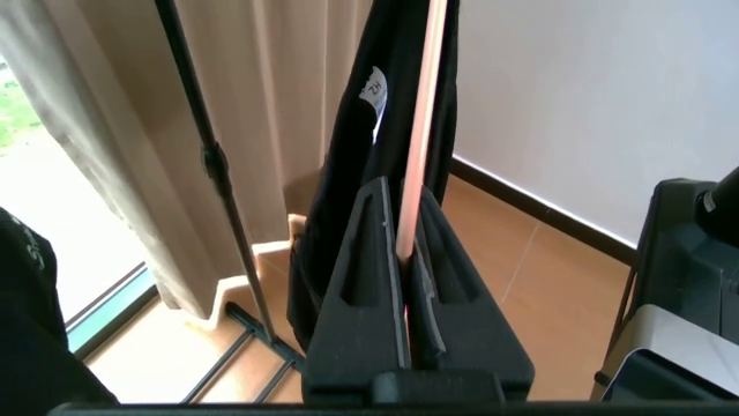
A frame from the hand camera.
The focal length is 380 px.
Euclidean distance the surface at [642, 394] to the surface at [112, 339]	1.321 meters
the surface at [642, 394] depth	0.328 meters
which farther the surface at [112, 339] or the surface at [682, 304]	The surface at [112, 339]
the surface at [666, 201] depth estimate	0.440 meters
